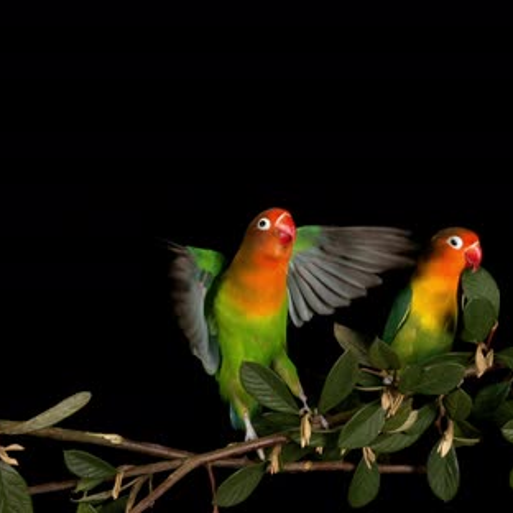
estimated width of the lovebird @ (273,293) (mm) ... 139
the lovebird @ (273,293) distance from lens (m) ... 1.004
